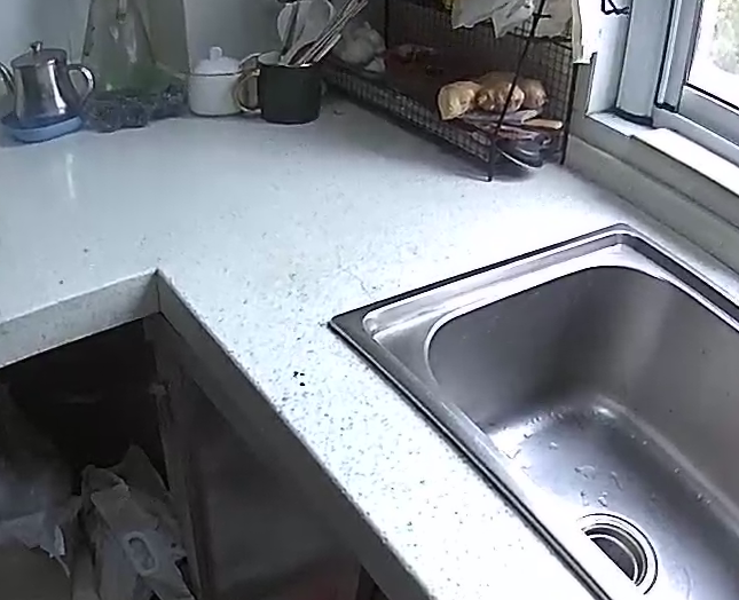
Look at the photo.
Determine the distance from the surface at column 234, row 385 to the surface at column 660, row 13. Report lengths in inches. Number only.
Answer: 27.4
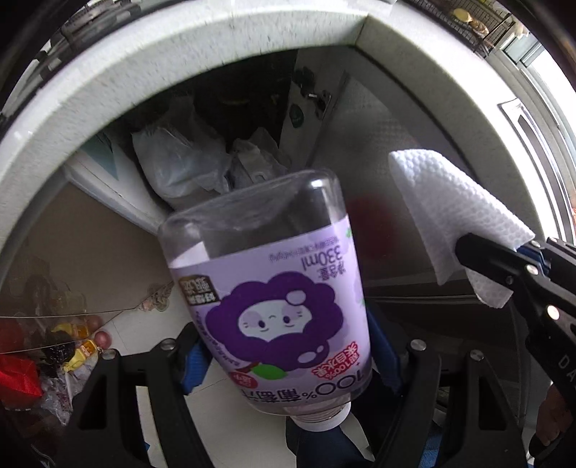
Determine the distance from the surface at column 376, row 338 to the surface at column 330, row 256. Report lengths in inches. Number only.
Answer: 1.9
